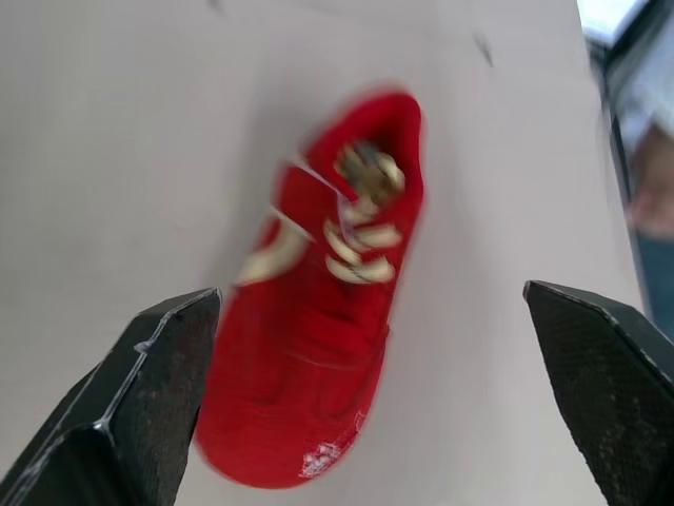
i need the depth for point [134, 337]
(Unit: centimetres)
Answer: Its depth is about 6.9 cm.
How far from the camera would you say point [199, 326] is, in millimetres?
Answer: The depth is 86 mm.
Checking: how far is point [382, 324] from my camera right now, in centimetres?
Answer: The camera is 16.3 cm from point [382, 324].
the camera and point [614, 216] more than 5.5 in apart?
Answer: yes
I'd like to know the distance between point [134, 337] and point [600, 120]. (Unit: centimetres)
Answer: It comes to 31.6 cm.
